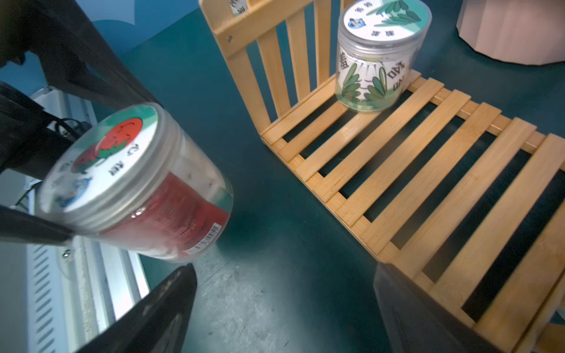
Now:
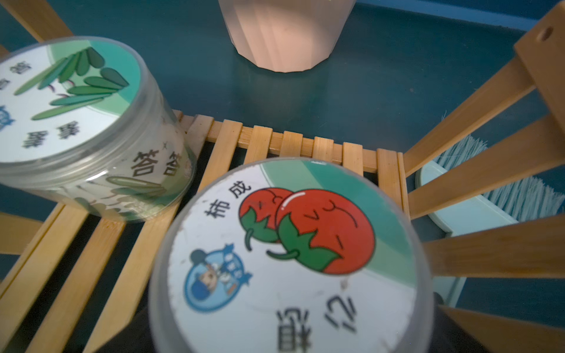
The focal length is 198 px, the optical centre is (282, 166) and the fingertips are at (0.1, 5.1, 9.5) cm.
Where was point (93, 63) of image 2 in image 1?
[402, 7]
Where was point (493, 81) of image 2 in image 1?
out of view
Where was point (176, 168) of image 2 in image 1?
[397, 86]
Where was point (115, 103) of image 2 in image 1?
[412, 27]
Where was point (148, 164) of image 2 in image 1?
[396, 72]
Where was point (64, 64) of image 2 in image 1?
[387, 5]
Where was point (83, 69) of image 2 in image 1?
[397, 9]
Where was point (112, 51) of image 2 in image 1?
[415, 2]
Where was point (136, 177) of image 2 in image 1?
[387, 76]
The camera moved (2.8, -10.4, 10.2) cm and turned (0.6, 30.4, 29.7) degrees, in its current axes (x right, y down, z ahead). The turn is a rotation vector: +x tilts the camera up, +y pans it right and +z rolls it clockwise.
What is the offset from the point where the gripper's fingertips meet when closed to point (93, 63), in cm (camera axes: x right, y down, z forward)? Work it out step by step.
Same point in image 1: (402, 7)
Lens distortion: small, but non-square pixels can throw off triangulation
Depth ≈ 10.7 cm
Right of the camera ≈ -10.3 cm
Down from the camera ≈ -5.2 cm
From the fingertips = (right, down, depth) - fingertips = (-10.3, -5.2, 10.7) - (0.1, 5.1, 9.5) = (-10.4, -10.3, 1.2) cm
Is that point where the fingertips would close? no
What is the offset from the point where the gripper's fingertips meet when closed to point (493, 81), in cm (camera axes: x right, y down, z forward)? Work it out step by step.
Same point in image 1: out of view, so can't triangulate
Depth ≈ 11.6 cm
Right of the camera ≈ 12.4 cm
Down from the camera ≈ -4.6 cm
From the fingertips = (right, down, depth) - fingertips = (12.4, -4.6, 11.6) - (0.1, 5.1, 9.5) = (12.3, -9.7, 2.1) cm
Is that point where the fingertips would close? no
